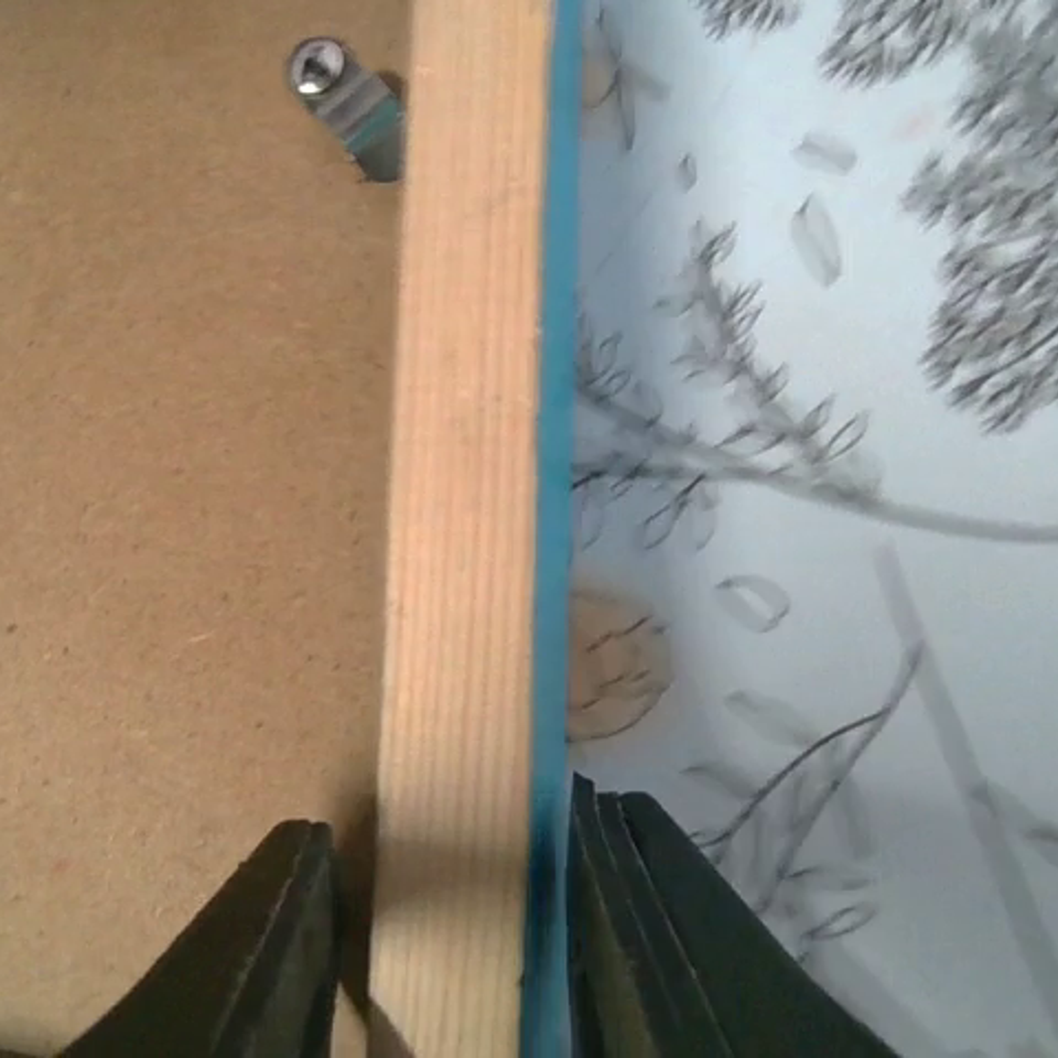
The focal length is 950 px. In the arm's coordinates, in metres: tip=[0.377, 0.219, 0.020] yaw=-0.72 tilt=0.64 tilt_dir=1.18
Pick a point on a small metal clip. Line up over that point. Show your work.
Small metal clip: at (349, 98)
Spot straight below the gripper: (446, 873)
Offset right in the picture ≈ -0.007 m
Offset up in the picture ≈ 0.081 m
Picture right, in the arm's axes = (cos(yaw), sin(yaw)) = (cos(-0.72), sin(-0.72)) = (0.752, -0.659)
Picture up, in the arm's axes = (-sin(yaw), cos(yaw)) = (0.659, 0.752)
Move = offset right × picture right + offset up × picture up = -0.007 × (0.752, -0.659) + 0.081 × (0.659, 0.752) = (0.048, 0.066) m
Target = tip + move = (0.377, 0.219) + (0.048, 0.066) = (0.425, 0.285) m
Length of the move = √(0.048² + 0.066²) = 0.082 m
Lined up to begin with (within 0.02 m)? 0.082 ≥ 0.02, so no
